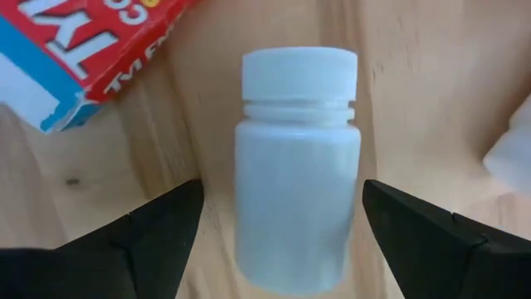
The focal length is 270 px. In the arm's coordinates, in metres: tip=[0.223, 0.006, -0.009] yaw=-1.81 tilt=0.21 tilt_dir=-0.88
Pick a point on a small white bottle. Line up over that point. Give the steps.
Small white bottle: at (296, 166)
Spot straight below the gripper: (290, 196)
Error right in the image ≈ -0.004 m
Error up in the image ≈ 0.019 m
Image right, in the arm's axes = (cos(yaw), sin(yaw)) = (cos(-1.81), sin(-1.81)) = (-0.237, -0.972)
Image up, in the arm's axes = (-sin(yaw), cos(yaw)) = (0.972, -0.237)
Move = error right × image right + error up × image up = -0.004 × (-0.237, -0.972) + 0.019 × (0.972, -0.237) = (0.019, -0.001) m
Goal = tip + move = (0.223, 0.006) + (0.019, -0.001) = (0.242, 0.005) m
Length of the move = √(0.019² + (-0.001)²) = 0.019 m
Already lined up (within 0.02 m)? 0.019 < 0.02, so yes
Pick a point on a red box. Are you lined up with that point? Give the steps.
Red box: at (91, 41)
Spot straight below the gripper: (290, 196)
Error right in the image ≈ -0.063 m
Error up in the image ≈ 0.055 m
Image right, in the arm's axes = (cos(yaw), sin(yaw)) = (cos(-1.81), sin(-1.81)) = (-0.237, -0.972)
Image up, in the arm's axes = (-sin(yaw), cos(yaw)) = (0.972, -0.237)
Move = error right × image right + error up × image up = -0.063 × (-0.237, -0.972) + 0.055 × (0.972, -0.237) = (0.068, 0.048) m
Goal = tip + move = (0.223, 0.006) + (0.068, 0.048) = (0.291, 0.054) m
Length of the move = √(0.068² + 0.048²) = 0.083 m
Lined up (within 0.02 m)? 0.083 ≥ 0.02, so no
